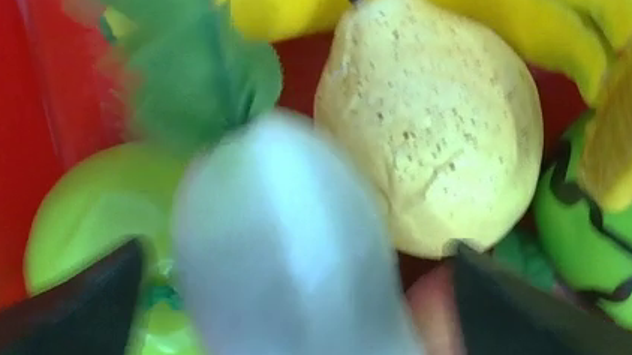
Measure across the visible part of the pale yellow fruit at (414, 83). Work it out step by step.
Actual span ≈ 8.2 cm
Opposite edges: (361, 0), (508, 229)
Span in the image = sqrt((508 - 361)^2 + (229 - 0)^2) = 272 px
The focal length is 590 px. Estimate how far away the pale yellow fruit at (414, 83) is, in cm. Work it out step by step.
Depth = focal length * actual span / span in the image = 590 * 8.2 / 272 = 17.8 cm
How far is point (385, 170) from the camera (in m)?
0.169
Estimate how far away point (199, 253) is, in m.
0.129
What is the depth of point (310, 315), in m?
0.126
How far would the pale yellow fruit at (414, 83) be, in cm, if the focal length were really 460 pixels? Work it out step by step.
Depth = focal length * actual span / span in the image = 460 * 8.2 / 272 = 13.9 cm
